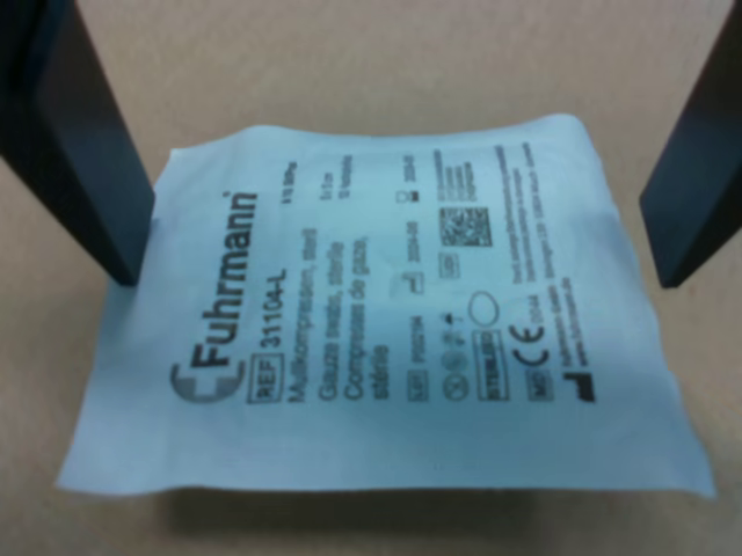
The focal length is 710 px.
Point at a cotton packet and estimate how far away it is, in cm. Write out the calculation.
Position in the image: (383, 336)
Endpoints: (107, 304), (650, 306)
Size in the image = sqrt((650 - 107)^2 + (306 - 304)^2) = 543 px
Actual size: about 8.3 cm
Depth = focal length * actual size / size in the image = 710 * 8.3 / 543 = 10.9 cm
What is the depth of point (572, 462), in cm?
9.4
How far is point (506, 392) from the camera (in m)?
0.098
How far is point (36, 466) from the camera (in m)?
0.120
